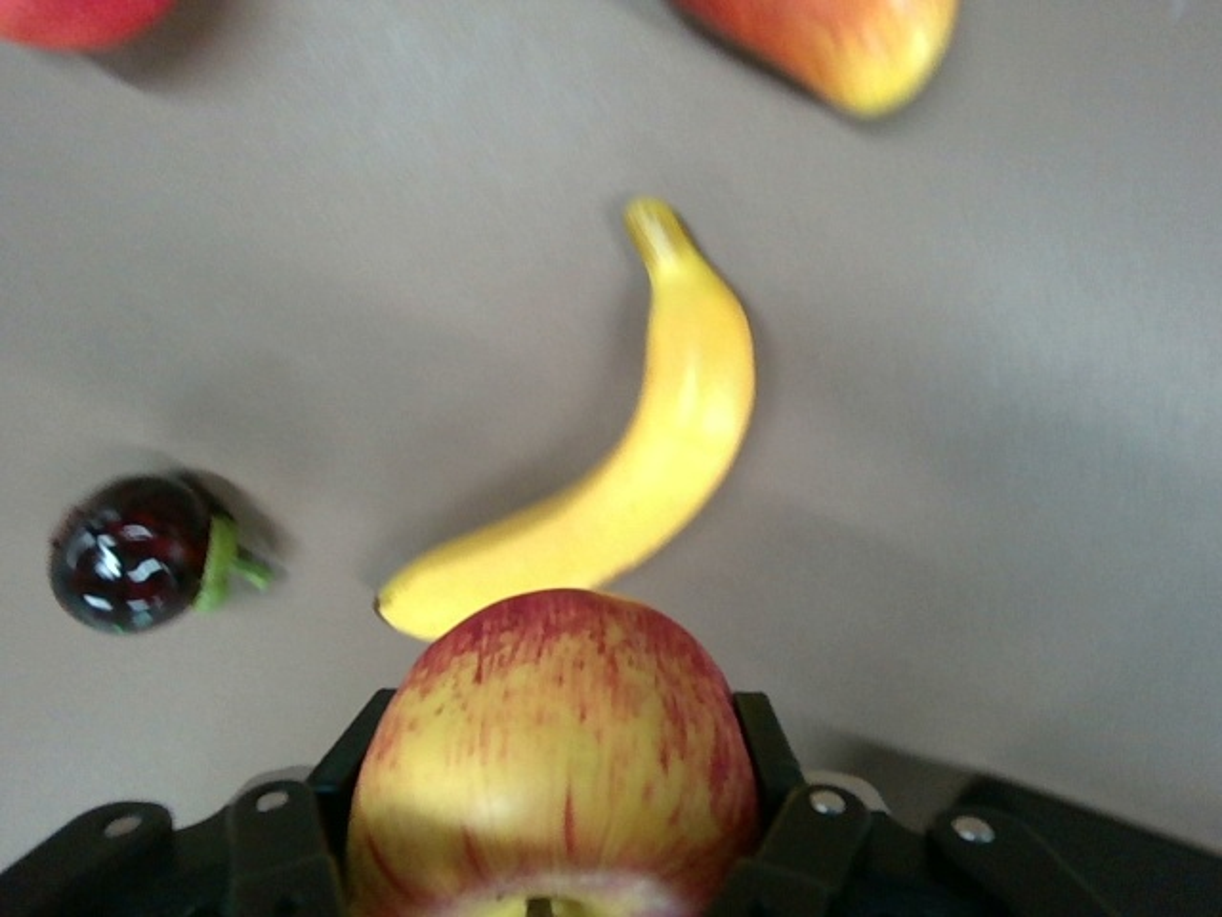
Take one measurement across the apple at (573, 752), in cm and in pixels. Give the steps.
Actual span ~ 6.1 cm
Edge pixels: (367, 752), (747, 752)
Span in the image = 747 - 367 = 380 px
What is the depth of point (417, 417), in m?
0.292
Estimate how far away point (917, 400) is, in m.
0.275
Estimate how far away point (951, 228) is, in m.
0.255
